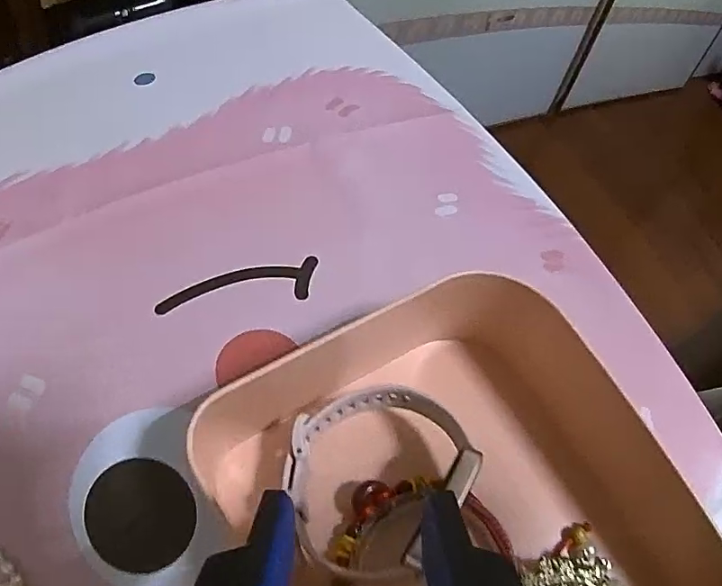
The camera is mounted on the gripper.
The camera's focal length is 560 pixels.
Question: distance from camera to the surface at <127, 527>? I need it in centimeters. A rough figure will do.
Answer: 17 centimeters

Question: does the surface at <552, 465> sit further than 13 centimeters away from the lens
(yes/no)
Answer: yes

Question: From the camera's point of view, which is nearer: the surface at <320, 527> or the surface at <602, 52>?
Answer: the surface at <320, 527>

Question: Let me know the depth of the surface at <699, 89>. I need it in centimeters. A rough figure will do.
Answer: 177 centimeters

Question: Looking at this photo, what's the depth of the surface at <706, 252>? I need it in centimeters. A rough figure will do.
Answer: 127 centimeters

